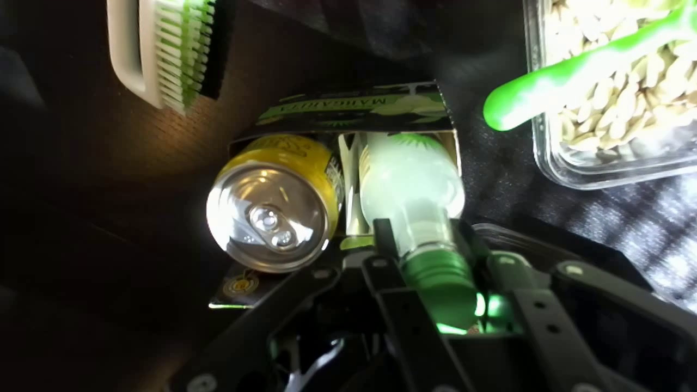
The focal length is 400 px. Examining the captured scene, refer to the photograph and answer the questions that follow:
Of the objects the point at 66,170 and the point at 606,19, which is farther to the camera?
the point at 66,170

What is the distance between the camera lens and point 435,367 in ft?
0.245

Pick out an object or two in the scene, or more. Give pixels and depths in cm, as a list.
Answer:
- translucent light-green bottle (409, 176): 16.8 cm
- dark carton (354, 111): 21.4 cm
- yellow can (267, 210): 16.9 cm

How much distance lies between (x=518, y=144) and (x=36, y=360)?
1.951 feet

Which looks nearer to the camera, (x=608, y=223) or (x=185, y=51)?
(x=185, y=51)

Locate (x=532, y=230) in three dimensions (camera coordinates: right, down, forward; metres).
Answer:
(0.149, 0.026, 0.330)

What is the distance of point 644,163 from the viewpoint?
0.232m

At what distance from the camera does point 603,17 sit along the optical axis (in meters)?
0.220

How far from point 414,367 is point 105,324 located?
48.4 cm

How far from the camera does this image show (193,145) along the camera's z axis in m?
0.332

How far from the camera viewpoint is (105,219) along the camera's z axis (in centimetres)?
38.1

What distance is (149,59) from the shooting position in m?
0.261

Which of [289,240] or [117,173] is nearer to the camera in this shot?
[289,240]

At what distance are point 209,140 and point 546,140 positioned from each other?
25.0 cm

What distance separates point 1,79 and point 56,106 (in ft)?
0.147

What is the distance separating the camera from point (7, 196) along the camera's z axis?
0.378 meters

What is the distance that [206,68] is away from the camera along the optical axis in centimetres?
29.8

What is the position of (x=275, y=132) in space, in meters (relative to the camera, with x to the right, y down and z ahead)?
(-0.036, -0.032, 0.190)
